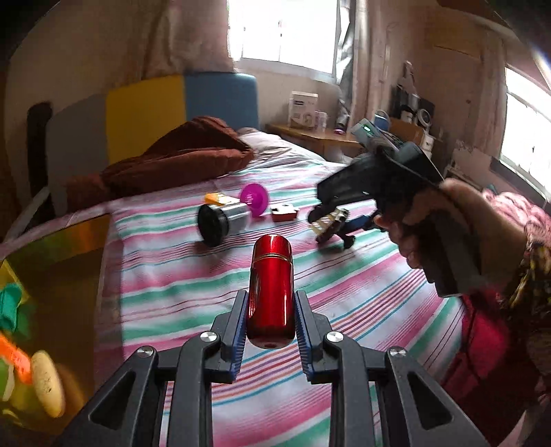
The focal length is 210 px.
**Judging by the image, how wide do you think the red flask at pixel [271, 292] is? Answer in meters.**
around 0.025 m

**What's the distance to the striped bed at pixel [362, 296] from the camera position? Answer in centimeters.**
around 22.7 cm

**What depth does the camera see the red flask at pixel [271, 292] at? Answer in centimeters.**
around 10.6 cm

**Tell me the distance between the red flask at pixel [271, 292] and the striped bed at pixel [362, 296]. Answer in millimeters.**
around 166 mm

